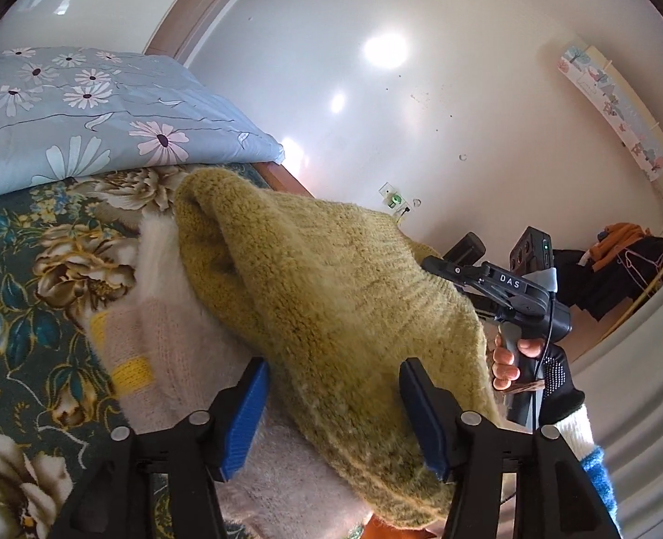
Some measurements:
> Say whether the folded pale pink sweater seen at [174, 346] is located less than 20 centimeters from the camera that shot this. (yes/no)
Yes.
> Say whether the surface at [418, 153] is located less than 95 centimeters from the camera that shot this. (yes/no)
No.
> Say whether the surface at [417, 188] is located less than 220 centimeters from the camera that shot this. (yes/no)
Yes.
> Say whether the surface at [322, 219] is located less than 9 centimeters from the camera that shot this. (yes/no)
No.
